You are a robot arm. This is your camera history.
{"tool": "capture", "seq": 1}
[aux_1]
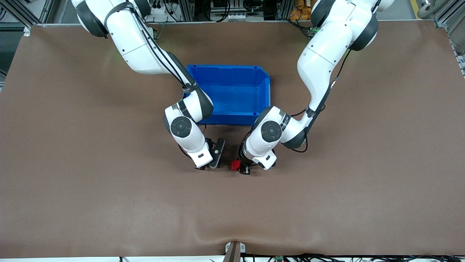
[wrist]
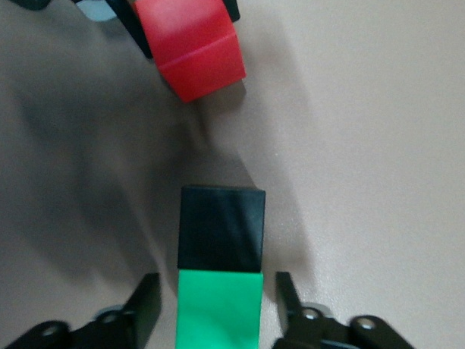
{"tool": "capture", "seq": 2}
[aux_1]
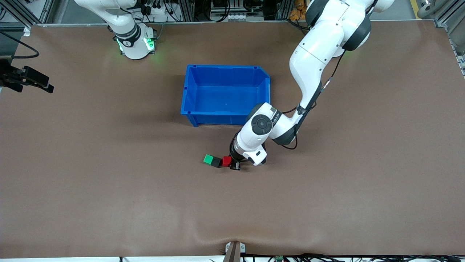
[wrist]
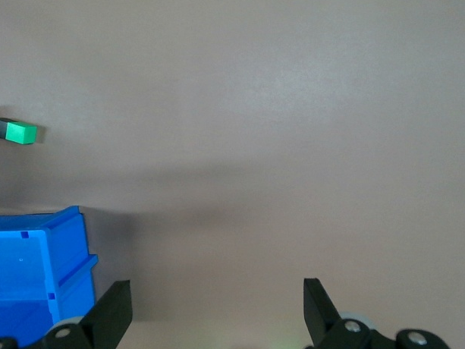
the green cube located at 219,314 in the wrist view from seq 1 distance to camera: 113 mm
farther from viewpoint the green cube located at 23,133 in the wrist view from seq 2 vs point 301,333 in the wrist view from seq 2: Point 301,333 in the wrist view from seq 2
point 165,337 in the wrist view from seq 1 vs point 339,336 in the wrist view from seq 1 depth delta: 50 mm
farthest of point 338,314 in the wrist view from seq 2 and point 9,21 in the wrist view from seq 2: Point 9,21 in the wrist view from seq 2
